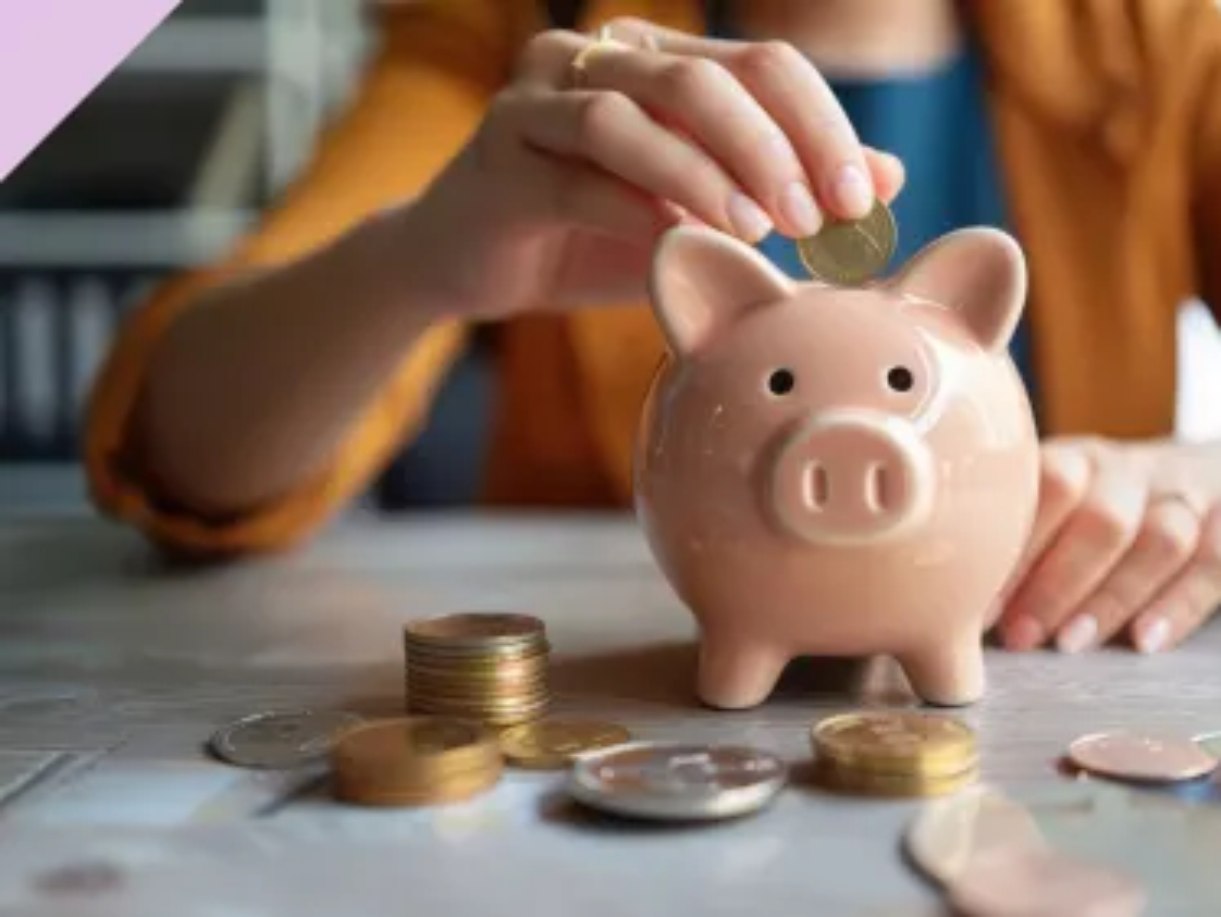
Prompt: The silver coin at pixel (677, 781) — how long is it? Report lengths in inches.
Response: 1.6 inches

